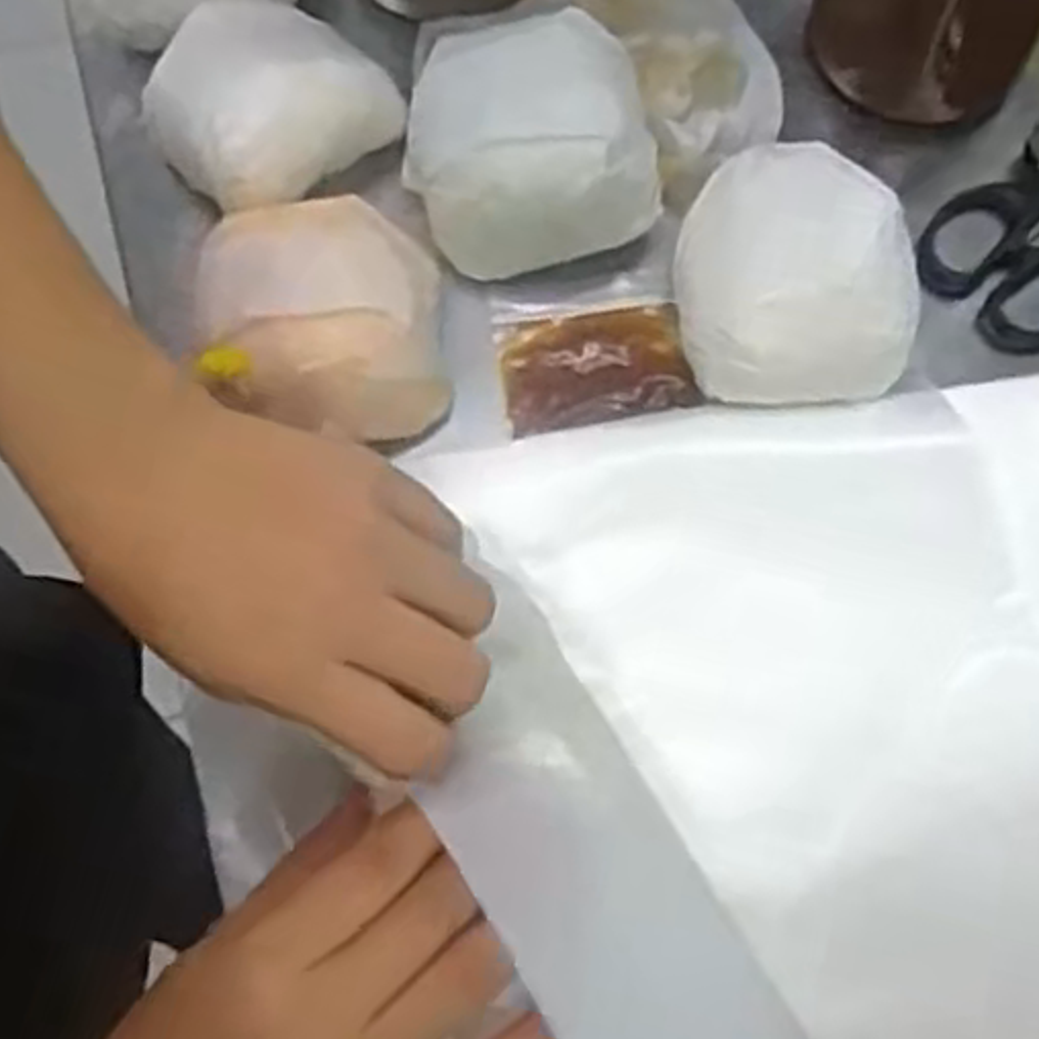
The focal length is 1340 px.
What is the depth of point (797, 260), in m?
0.429
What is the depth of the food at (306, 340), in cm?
44.5
